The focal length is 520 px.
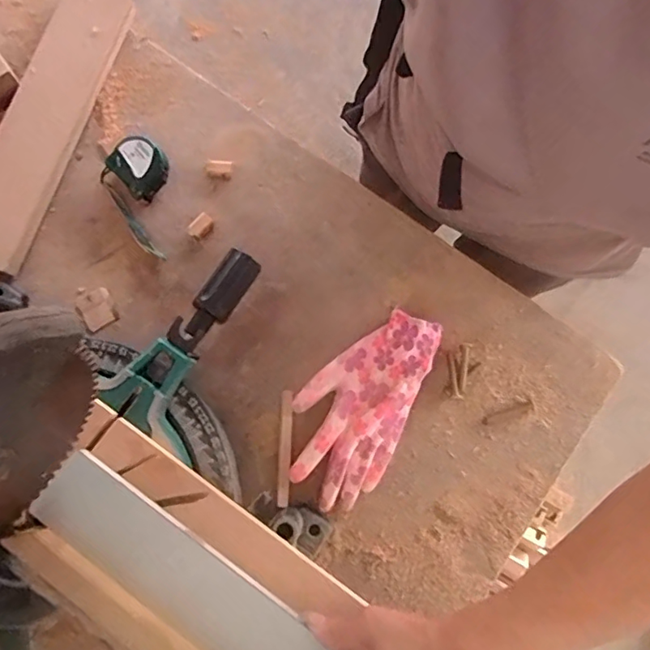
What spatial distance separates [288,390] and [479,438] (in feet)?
0.687

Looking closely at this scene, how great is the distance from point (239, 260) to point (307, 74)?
130.0 cm

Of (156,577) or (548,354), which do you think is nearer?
(156,577)

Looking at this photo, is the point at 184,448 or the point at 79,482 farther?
the point at 184,448

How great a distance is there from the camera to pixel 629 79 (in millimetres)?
245

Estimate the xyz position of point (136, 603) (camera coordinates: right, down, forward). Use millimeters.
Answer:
(-146, 216, 400)

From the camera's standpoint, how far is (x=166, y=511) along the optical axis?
442 mm

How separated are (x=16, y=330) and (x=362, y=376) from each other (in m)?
0.343

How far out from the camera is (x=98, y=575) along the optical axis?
15.93 inches

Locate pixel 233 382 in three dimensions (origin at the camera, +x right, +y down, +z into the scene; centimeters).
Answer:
(-9.9, 6.2, 55.4)

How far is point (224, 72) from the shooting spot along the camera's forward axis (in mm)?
1646

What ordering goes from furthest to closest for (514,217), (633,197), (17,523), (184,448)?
(514,217)
(184,448)
(17,523)
(633,197)

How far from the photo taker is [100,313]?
22.58 inches

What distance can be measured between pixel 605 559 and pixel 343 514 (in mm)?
260

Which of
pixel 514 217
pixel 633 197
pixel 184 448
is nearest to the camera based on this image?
pixel 633 197

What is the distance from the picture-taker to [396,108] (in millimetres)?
557

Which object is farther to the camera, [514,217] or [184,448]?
[514,217]

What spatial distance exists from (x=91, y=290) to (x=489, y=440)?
0.465 metres

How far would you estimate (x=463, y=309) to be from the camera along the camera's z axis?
1.872ft

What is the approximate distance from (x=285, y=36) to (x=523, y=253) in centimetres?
142.1

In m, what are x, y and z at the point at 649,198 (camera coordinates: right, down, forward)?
(0.198, -0.077, 0.316)

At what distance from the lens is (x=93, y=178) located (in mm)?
611

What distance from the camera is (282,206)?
60.3 centimetres
